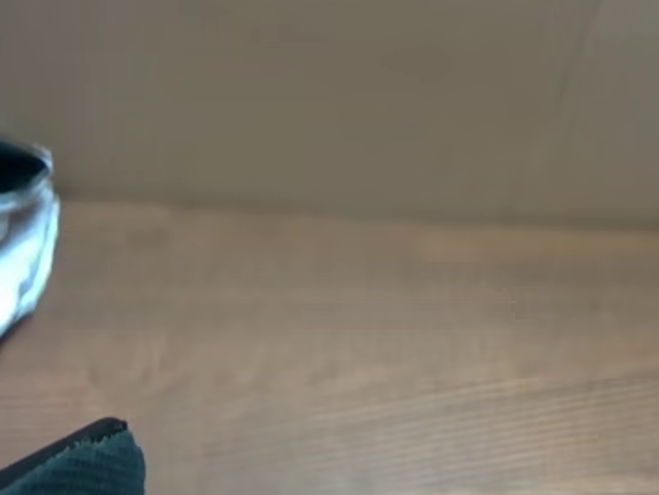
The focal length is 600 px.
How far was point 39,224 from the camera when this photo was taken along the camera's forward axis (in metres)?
0.590

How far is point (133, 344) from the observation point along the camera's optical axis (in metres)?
0.504

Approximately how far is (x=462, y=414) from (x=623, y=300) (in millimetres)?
280

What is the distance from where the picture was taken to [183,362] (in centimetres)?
49.3

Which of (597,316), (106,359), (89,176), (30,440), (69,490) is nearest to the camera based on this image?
(69,490)

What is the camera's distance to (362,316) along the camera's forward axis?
1.845 feet

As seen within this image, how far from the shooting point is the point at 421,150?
2.178 ft

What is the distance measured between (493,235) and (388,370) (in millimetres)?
284

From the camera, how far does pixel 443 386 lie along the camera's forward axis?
0.497 meters

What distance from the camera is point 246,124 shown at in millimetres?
631

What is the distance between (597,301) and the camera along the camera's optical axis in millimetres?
624

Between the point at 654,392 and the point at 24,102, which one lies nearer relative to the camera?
the point at 654,392

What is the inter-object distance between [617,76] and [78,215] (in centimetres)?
59.1

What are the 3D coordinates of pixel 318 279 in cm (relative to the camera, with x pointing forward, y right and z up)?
(60.3, -0.9, -3.2)

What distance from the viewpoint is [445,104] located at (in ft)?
2.062

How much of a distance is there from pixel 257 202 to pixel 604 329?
0.400 meters

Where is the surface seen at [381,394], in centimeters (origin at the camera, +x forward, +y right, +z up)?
(48.3, 4.3, -11.8)

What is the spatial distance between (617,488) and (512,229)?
369 mm

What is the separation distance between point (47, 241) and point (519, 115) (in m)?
0.489

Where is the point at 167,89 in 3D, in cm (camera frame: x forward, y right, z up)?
(60.1, -15.2, 15.1)

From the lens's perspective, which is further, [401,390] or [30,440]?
[401,390]

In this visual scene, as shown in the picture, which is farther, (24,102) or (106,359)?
(24,102)

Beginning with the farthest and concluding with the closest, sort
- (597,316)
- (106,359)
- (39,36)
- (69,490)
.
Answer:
1. (597,316)
2. (39,36)
3. (106,359)
4. (69,490)
